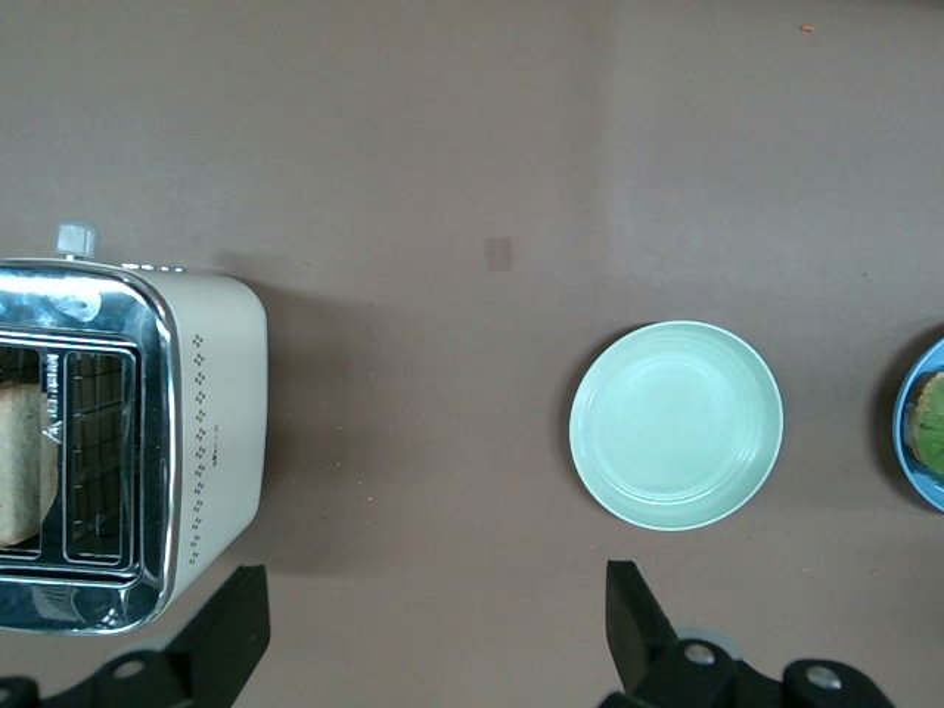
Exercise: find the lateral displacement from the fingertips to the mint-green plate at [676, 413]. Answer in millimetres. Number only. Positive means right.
199

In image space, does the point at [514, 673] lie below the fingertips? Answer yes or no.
yes

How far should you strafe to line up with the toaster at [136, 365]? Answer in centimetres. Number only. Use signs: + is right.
-20

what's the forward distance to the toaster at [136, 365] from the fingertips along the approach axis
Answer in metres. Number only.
0.20

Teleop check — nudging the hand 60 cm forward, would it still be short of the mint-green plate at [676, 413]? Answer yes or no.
no

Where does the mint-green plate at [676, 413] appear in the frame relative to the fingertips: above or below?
above

